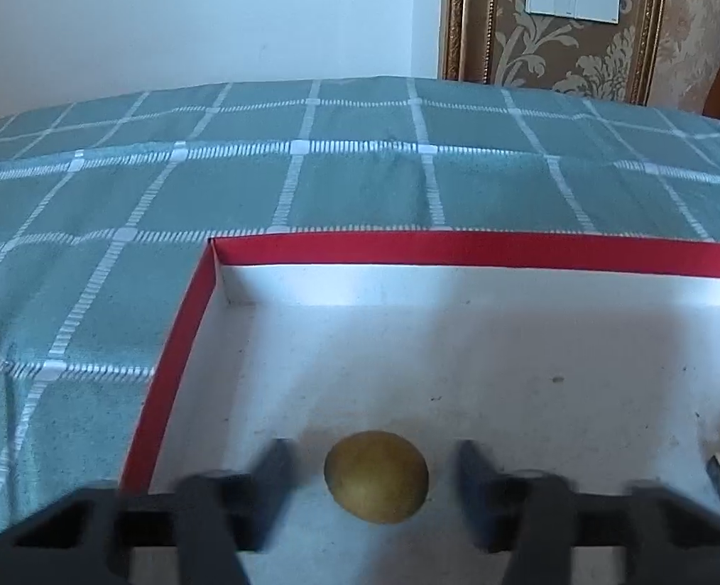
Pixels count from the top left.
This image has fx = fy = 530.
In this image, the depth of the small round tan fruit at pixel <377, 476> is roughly 14.1 cm.
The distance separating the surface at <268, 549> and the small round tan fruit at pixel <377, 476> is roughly 4.2 cm.
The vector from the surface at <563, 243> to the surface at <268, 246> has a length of 12.7 cm.
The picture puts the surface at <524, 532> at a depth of 7.6 cm.
